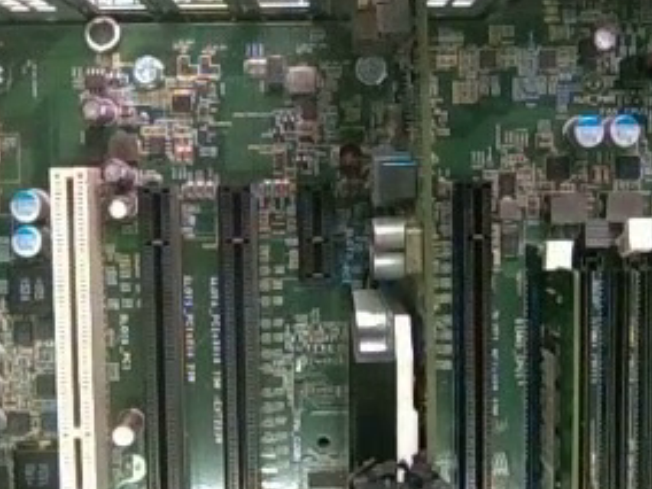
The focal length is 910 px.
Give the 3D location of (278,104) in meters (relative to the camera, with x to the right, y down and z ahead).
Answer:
(-0.012, -0.037, 0.238)

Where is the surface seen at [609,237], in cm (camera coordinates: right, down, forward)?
(7.3, -0.2, 23.0)

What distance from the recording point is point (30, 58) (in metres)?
0.24

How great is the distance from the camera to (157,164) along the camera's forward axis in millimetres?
239

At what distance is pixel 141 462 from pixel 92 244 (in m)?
0.06

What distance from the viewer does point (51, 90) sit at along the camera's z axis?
0.777 feet

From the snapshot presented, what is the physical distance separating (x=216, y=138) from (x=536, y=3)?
0.300ft

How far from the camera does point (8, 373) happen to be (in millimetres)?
241

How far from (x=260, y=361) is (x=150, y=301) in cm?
3.3

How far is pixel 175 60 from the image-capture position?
0.24m

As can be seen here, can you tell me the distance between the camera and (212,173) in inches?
9.43

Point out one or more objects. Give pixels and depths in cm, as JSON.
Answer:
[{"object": "motherboard", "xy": [315, 288], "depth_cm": 24.1}]

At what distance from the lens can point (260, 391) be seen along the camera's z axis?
0.24m

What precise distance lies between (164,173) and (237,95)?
1.11 inches

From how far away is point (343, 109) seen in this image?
0.24m
